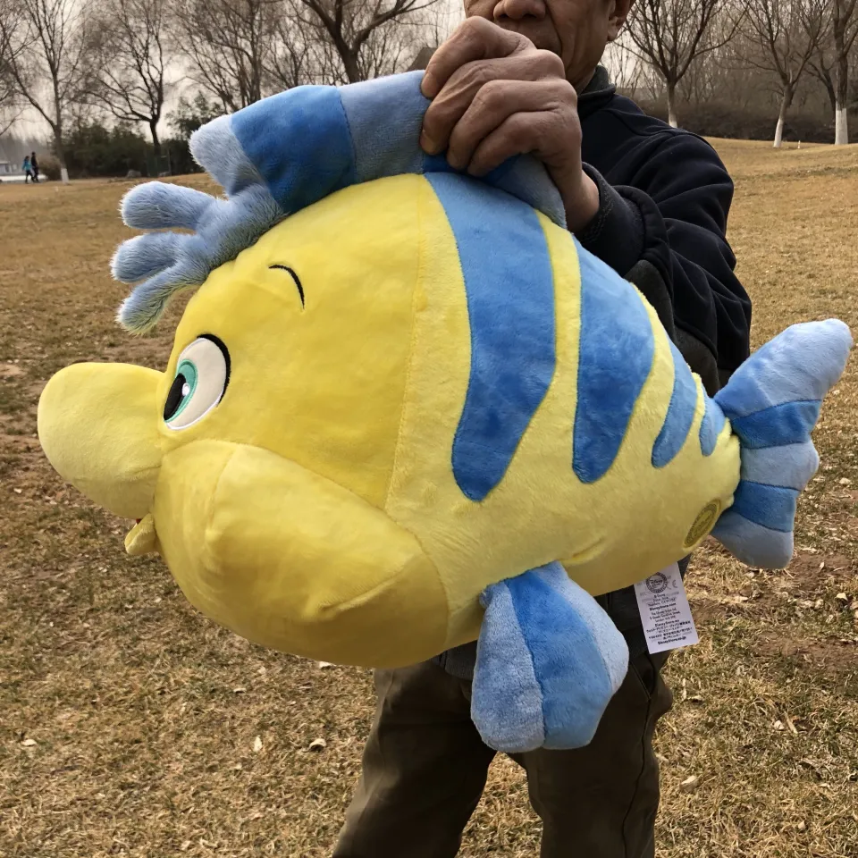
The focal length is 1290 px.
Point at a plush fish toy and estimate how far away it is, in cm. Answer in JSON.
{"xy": [420, 410], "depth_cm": 69.6}
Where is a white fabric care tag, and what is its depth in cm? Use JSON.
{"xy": [665, 611], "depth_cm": 96.3}
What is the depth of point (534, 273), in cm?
73.1
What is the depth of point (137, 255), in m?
0.81
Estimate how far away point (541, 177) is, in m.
0.77
